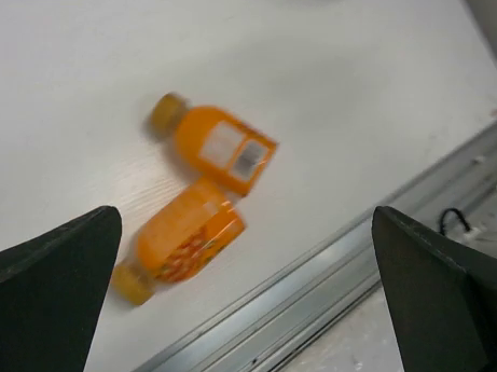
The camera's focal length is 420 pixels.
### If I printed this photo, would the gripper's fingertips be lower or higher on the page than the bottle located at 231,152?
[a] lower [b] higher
a

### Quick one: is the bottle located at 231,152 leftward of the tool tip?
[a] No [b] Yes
b

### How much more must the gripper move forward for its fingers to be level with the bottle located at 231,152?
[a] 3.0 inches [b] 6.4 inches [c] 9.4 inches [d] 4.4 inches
b

